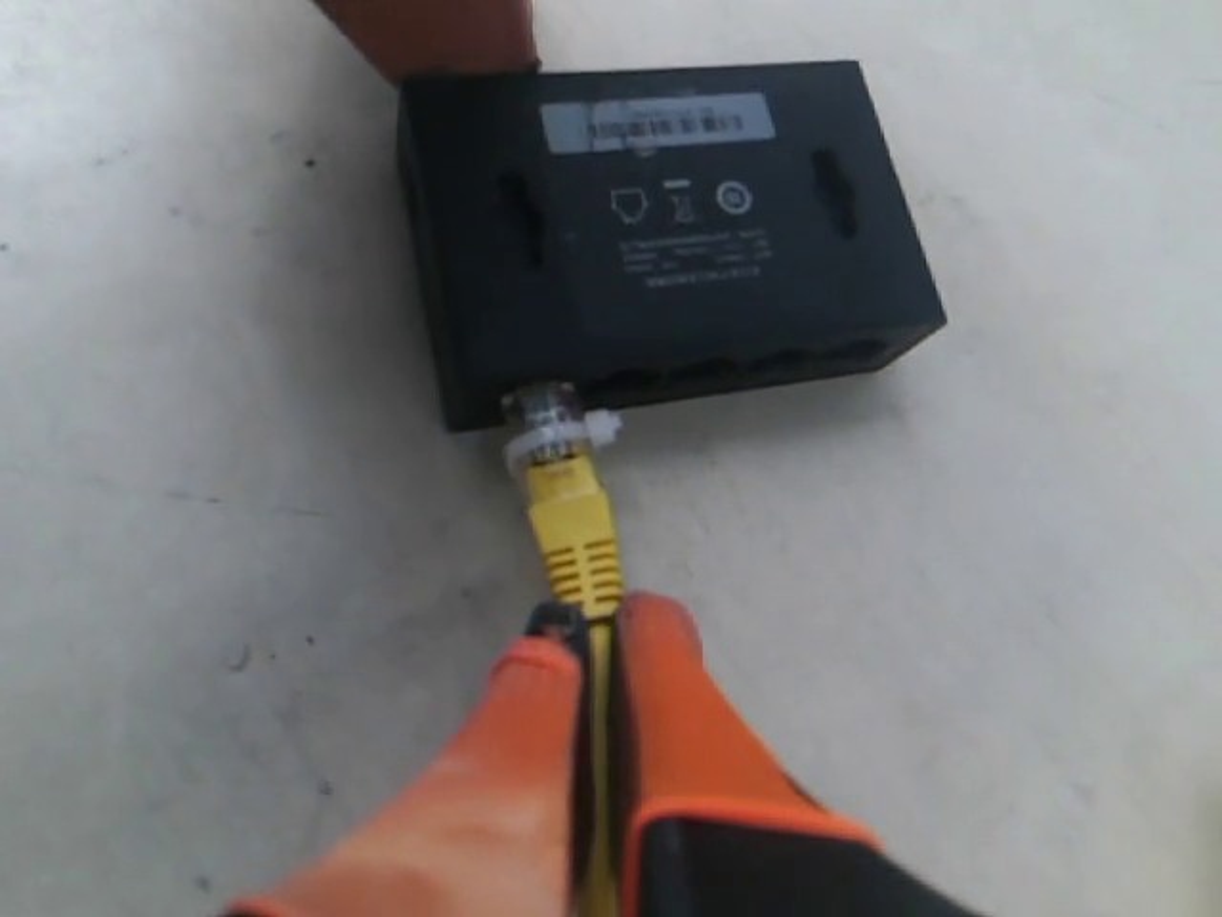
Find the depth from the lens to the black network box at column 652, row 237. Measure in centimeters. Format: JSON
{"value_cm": 14.9}

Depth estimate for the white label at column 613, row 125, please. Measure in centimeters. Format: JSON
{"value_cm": 15.5}

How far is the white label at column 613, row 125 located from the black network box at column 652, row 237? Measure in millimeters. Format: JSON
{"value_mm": 21}

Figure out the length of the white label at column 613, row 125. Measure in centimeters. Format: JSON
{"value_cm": 4.0}

